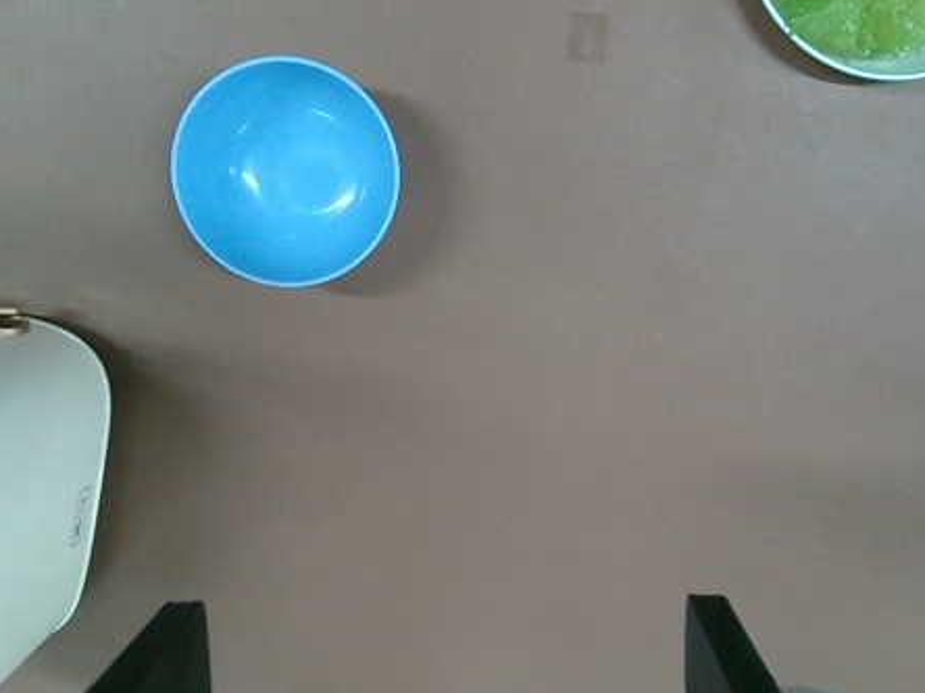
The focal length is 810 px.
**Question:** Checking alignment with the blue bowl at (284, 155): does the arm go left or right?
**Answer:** left

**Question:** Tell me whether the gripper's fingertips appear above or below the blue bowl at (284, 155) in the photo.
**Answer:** below

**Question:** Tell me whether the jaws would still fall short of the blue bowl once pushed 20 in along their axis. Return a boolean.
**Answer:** false

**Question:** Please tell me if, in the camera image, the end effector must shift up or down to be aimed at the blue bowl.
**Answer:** up

